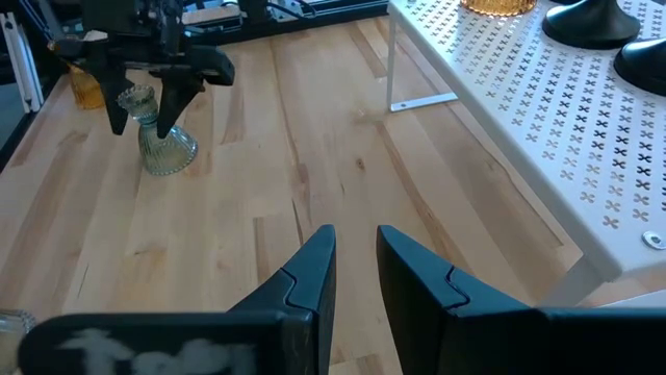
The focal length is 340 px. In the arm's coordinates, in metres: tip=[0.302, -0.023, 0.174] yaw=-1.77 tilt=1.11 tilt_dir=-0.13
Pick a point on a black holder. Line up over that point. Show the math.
Black holder: at (590, 25)
Spot straight below the gripper: below the image
Gap right in the image: about 0.191 m
Gap up in the image: about 0.215 m
Image right, in the arm's axes = (cos(yaw), sin(yaw)) = (cos(-1.77), sin(-1.77)) = (-0.198, -0.980)
Image up, in the arm's axes = (-sin(yaw), cos(yaw)) = (0.980, -0.198)
Move = gap right * image right + gap up * image up = 0.191 * (-0.198, -0.980) + 0.215 * (0.980, -0.198) = (0.173, -0.230) m
Goal = tip + move = (0.302, -0.023) + (0.173, -0.230) = (0.475, -0.253) m
Distance to move = sqrt(0.173^2 + (-0.230)^2) = 0.288 m
Already lined up (within 0.02 m)? 0.288 >= 0.02, so no
